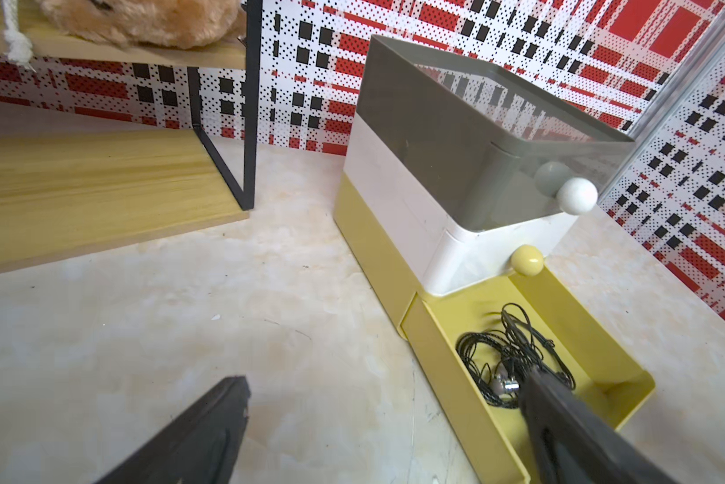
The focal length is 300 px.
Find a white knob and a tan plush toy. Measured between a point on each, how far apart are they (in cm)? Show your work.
White knob: pixel (576, 194), depth ≈ 23.2 cm
Tan plush toy: pixel (166, 2), depth ≈ 18.1 cm
Offset across the image ≈ 30.1 cm
Depth offset = 23.2 − 18.1 = 5.1 cm
Total distance = √(offset across the image² + depth offset²) = √(30.1² + 5.1²) = 30.5 cm
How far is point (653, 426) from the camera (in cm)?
31.9
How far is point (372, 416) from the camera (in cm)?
24.8
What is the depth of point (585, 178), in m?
0.255
